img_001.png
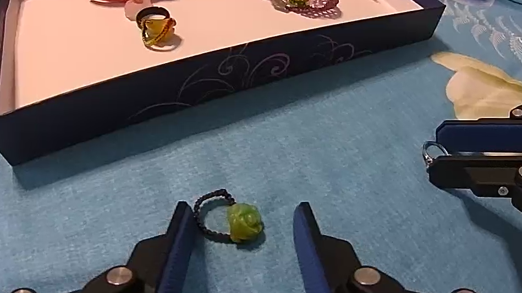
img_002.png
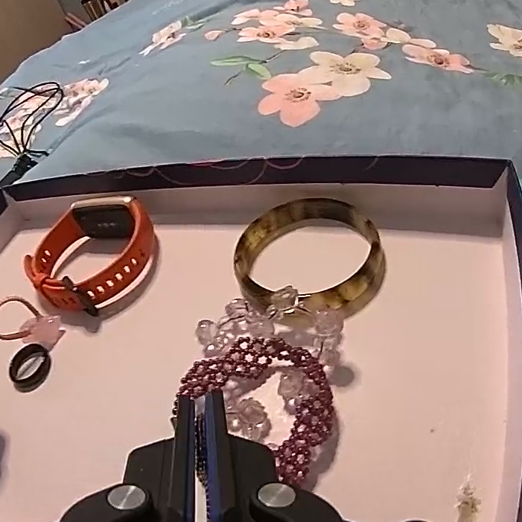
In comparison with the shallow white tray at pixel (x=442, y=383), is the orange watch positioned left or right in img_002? Left
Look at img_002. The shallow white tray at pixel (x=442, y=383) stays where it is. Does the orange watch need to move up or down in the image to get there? Down
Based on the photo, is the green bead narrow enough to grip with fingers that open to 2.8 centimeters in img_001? Yep
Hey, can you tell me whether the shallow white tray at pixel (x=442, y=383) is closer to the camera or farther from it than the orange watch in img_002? Closer
